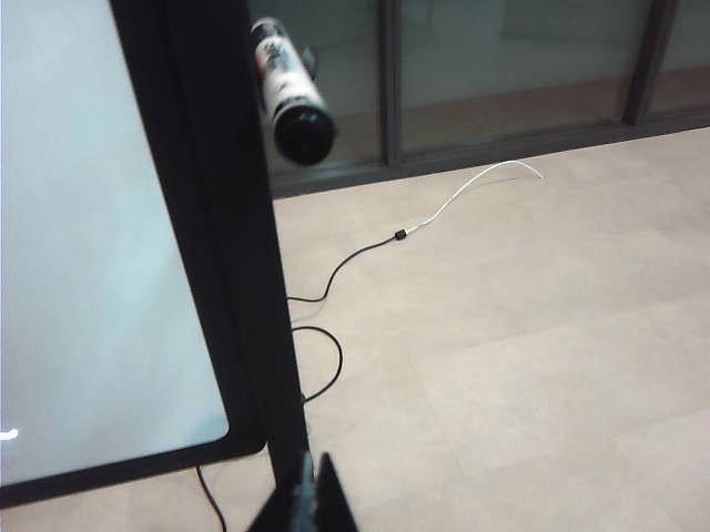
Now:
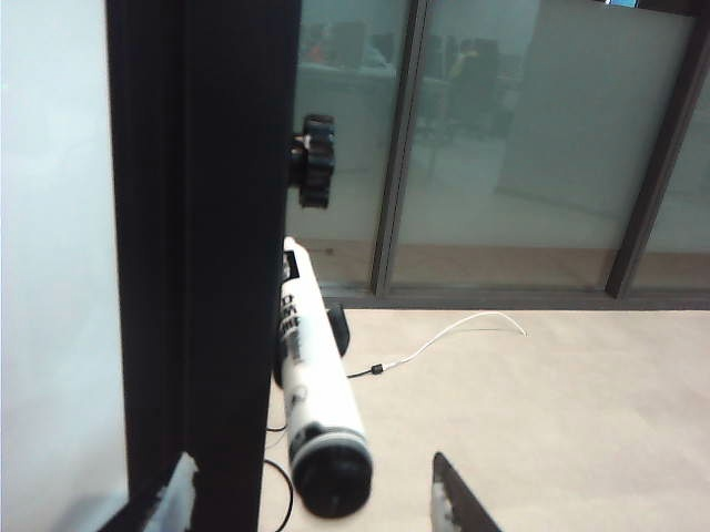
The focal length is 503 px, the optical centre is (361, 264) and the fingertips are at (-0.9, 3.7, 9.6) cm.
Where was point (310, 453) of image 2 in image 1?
[284, 112]
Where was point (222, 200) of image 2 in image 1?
out of view
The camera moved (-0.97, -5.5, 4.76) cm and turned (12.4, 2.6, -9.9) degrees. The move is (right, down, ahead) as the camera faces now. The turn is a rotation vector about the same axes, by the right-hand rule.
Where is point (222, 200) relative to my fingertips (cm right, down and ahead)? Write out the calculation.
Same point in image 1: out of view, so can't triangulate
Depth by eye ~ 10.4 cm
Right of the camera = (x - centre x) * depth / focal length = (222 - 361) * 10.4 / 503 = -2.9 cm
Down from the camera = (y - centre y) * depth / focal length = (200 - 264) * 10.4 / 503 = -1.3 cm
Offset = (right, down, depth) - fingertips = (-2.9, -1.3, 10.4) - (-0.9, 3.7, 9.6) = (-2.0, -5.0, 0.8) cm
If I closed now, would that point be between the fingertips? no
